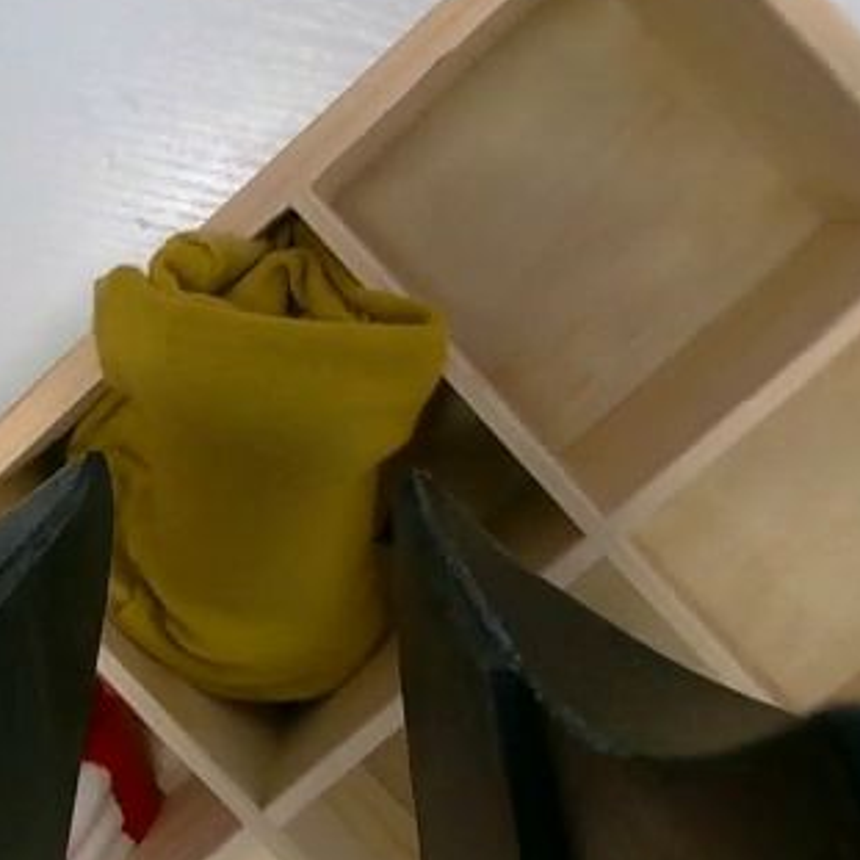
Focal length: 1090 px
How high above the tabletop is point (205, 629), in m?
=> around 0.045 metres
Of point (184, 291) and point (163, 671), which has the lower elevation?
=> point (163, 671)
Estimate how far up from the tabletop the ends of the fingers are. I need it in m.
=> around 0.079 metres
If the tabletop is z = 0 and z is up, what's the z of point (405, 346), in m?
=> around 0.065 metres
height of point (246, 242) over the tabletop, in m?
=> around 0.055 metres
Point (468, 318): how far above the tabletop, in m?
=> around 0.000 metres
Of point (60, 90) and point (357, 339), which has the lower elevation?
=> point (60, 90)
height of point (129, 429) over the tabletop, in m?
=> around 0.054 metres
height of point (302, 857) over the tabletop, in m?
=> around 0.054 metres
